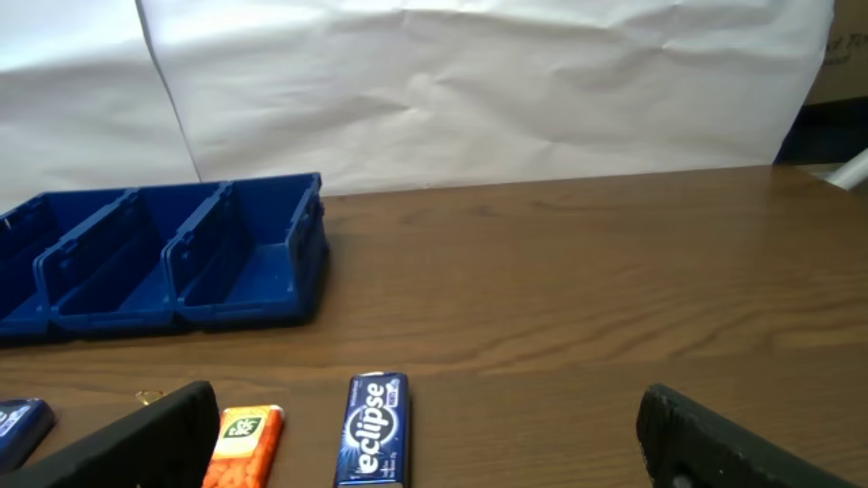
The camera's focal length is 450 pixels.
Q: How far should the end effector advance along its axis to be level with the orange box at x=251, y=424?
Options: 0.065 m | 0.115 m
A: 0.115 m
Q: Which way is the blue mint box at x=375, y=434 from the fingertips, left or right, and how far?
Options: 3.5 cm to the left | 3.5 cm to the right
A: 3.5 cm to the left
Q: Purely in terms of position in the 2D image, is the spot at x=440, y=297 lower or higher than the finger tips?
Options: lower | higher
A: higher
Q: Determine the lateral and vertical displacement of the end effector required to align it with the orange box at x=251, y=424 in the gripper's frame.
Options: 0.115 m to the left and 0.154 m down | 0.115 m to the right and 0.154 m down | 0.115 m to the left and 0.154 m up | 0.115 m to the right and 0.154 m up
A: 0.115 m to the left and 0.154 m down
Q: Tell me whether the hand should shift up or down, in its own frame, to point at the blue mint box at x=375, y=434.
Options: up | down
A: down
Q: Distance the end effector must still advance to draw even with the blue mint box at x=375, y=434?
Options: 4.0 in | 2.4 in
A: 4.0 in
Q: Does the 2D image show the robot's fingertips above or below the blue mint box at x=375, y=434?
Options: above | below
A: above
